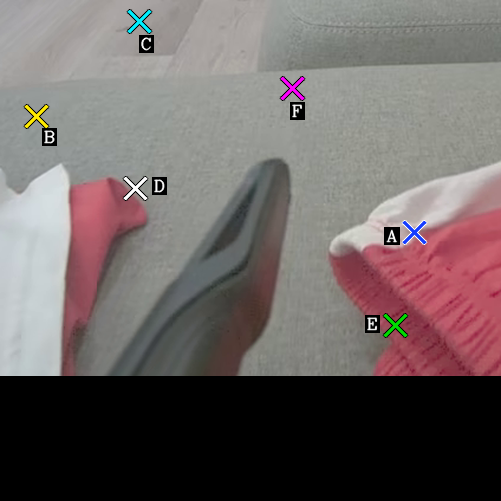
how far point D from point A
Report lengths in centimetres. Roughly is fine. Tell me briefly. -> Straight-line distance, point D to point A: 16 cm.
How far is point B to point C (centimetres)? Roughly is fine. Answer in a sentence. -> The vector from point B to point C has a length of 112 cm.
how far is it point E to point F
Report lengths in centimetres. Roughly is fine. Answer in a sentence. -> The real-world distance between point E and point F is approximately 23 cm.
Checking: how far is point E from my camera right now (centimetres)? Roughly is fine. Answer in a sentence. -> Looking through the camera, point E is about 18 cm away.
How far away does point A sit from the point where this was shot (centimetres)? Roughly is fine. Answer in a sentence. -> The distance from the camera to point A is 19 cm.
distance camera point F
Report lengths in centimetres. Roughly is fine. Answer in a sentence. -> In this image, the depth of point F is roughly 38 cm.
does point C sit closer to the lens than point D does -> No.
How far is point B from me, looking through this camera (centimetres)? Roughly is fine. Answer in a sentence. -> The photo places point B at a depth of 39 cm.
